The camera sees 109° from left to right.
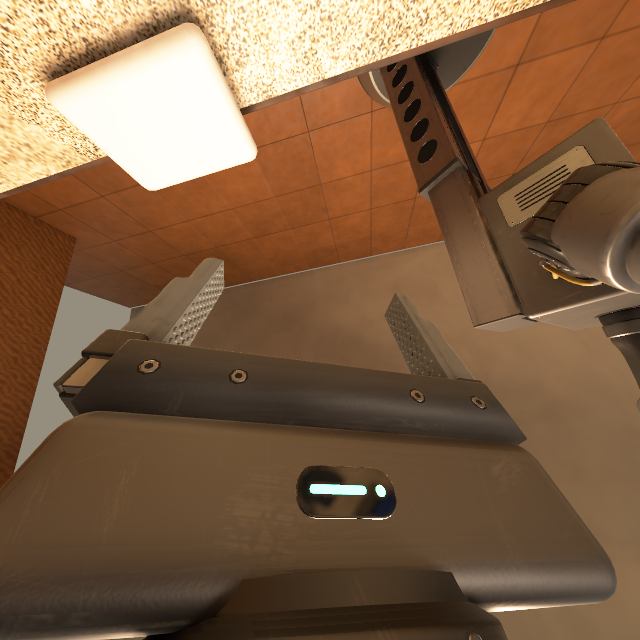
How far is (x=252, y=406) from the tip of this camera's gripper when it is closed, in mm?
107

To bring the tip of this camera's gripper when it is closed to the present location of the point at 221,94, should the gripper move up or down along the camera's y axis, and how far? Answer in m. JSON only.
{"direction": "up", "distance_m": 0.321}

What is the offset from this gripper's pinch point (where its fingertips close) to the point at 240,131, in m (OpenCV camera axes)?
(-0.132, -0.306, 0.243)

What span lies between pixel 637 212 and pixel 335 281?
2447mm

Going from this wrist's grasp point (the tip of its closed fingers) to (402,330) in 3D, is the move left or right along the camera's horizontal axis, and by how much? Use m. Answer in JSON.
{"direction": "right", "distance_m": 0.055}

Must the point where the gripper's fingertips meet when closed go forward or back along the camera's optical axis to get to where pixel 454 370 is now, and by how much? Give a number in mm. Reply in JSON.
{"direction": "back", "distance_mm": 52}

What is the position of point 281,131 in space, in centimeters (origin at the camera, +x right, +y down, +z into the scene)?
(-21.8, -106.6, 128.8)

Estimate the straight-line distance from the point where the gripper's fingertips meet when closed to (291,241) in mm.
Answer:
2188

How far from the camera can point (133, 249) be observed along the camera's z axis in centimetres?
205.1

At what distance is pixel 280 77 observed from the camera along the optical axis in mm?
362

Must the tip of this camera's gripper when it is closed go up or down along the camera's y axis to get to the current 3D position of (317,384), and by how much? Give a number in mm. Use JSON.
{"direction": "down", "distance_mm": 37}

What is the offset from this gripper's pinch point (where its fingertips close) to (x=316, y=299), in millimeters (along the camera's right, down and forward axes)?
(-34, -214, 2449)

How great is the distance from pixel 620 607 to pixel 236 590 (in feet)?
10.146

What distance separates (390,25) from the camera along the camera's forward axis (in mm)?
323

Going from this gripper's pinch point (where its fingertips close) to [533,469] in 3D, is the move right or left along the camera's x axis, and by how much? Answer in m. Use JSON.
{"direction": "right", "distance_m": 0.057}

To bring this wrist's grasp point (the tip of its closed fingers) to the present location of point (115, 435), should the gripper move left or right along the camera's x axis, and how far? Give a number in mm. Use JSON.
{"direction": "left", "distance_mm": 32}

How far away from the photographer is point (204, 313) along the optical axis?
0.384ft

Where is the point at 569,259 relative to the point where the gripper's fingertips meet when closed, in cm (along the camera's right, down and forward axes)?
(29.2, -5.0, 11.0)

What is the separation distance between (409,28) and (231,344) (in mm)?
2699

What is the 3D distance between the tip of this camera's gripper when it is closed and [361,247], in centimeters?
242.5
